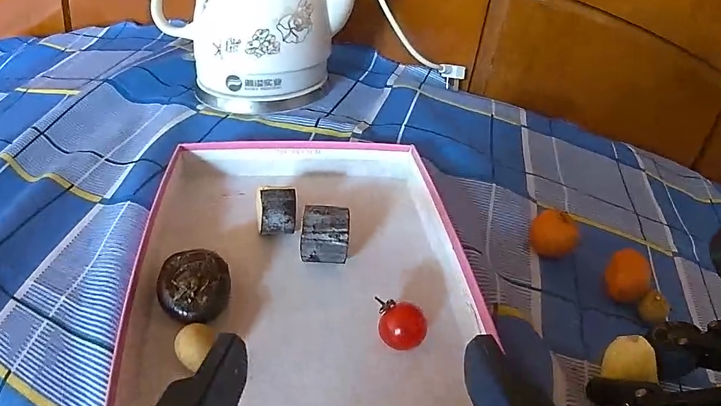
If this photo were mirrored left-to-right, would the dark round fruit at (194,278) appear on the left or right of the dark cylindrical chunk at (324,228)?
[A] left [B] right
B
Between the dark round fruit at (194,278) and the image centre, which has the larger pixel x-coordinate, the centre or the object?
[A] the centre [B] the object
A
